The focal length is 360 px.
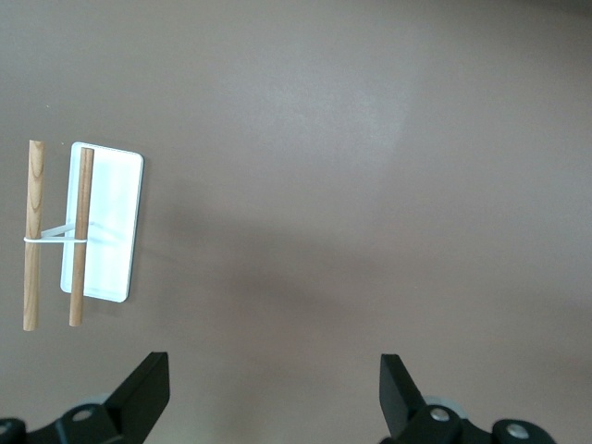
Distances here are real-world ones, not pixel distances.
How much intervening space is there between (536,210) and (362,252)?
0.270m

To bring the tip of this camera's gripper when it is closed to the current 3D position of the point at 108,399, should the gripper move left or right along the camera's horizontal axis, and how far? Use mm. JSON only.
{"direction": "left", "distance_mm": 51}

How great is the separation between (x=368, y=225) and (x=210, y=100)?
0.974ft

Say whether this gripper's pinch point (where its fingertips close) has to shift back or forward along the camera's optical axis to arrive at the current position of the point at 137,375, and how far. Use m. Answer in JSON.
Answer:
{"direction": "back", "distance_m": 0.036}

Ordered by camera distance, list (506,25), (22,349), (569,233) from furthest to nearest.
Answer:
1. (22,349)
2. (569,233)
3. (506,25)

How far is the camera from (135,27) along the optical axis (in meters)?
0.499

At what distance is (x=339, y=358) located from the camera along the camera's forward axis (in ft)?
1.934

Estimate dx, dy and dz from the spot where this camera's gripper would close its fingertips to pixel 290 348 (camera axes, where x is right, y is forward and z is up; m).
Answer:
(-0.003, 0.423, -0.138)

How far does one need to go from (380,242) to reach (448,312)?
161mm

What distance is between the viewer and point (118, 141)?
529mm

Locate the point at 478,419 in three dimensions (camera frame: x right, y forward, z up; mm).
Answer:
(307, 607, -331)

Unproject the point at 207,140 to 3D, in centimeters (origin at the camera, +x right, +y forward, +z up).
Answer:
(-13.4, 52.7, 12.6)

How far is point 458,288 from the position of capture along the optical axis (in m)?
0.564

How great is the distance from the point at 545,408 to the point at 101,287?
0.762m

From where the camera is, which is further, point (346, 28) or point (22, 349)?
point (22, 349)

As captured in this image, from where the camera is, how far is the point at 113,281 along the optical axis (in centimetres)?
56.4

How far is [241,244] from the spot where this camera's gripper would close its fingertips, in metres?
0.400

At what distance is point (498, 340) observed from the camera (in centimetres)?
57.9

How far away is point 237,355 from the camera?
591 mm

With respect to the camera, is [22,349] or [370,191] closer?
[370,191]

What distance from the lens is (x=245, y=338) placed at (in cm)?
58.5

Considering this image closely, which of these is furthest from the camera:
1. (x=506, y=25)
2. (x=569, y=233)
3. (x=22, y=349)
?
(x=22, y=349)

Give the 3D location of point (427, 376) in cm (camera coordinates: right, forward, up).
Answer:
(21.5, 59.4, -25.1)

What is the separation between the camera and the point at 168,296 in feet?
1.881

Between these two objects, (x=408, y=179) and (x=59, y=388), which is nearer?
(x=408, y=179)

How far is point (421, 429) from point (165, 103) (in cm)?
53.2

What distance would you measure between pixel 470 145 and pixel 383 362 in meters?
0.469
